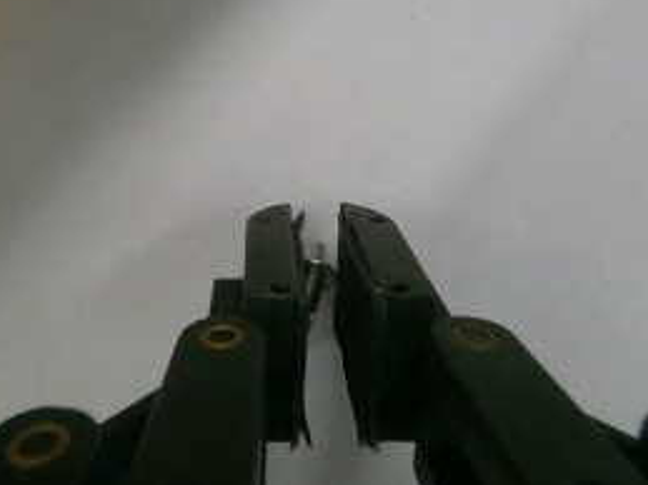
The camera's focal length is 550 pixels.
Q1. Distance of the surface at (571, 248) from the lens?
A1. around 122 mm

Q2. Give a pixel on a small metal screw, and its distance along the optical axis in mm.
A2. (318, 261), 102 mm

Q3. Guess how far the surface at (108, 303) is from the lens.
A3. around 109 mm

